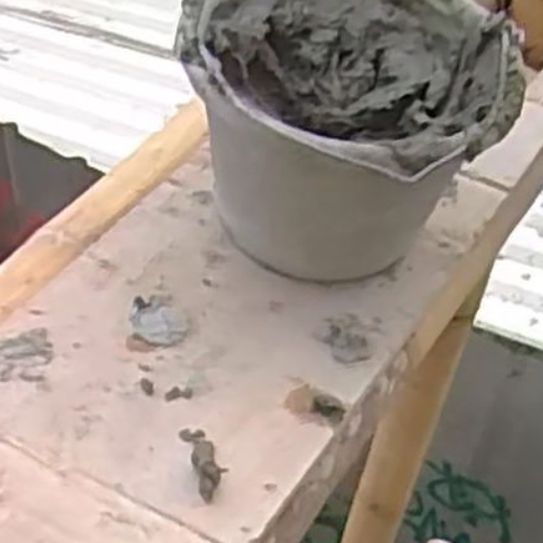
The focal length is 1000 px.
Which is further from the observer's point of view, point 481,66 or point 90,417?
point 481,66

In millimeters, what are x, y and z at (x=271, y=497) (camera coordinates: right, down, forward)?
(0, 141, 615)

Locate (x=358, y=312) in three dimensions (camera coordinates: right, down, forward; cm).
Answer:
(6.4, 3.1, 73.7)

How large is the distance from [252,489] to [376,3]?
392 mm

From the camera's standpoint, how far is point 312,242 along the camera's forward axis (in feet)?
2.414

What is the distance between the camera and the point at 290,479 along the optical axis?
62.2 centimetres

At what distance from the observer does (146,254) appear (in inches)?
29.91

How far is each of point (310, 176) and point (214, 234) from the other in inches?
5.61

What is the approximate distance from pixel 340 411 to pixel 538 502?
2.147m

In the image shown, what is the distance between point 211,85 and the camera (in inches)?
25.32

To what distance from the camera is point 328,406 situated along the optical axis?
66.6 centimetres

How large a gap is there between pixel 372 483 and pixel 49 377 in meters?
1.176

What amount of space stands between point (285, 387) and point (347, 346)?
0.061m

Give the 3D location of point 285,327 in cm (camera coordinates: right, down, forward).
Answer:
(1.0, 4.1, 72.4)

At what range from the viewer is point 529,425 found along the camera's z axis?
247.8cm

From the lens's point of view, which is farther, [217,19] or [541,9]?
[541,9]

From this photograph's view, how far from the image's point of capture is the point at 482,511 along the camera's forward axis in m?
2.736

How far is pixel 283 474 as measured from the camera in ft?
2.046

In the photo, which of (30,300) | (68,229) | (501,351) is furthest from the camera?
(501,351)

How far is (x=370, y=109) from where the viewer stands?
0.761m

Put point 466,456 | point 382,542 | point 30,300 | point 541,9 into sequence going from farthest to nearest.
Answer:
point 466,456
point 382,542
point 541,9
point 30,300

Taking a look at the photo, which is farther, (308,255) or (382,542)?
(382,542)

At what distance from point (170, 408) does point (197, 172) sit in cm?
24.6
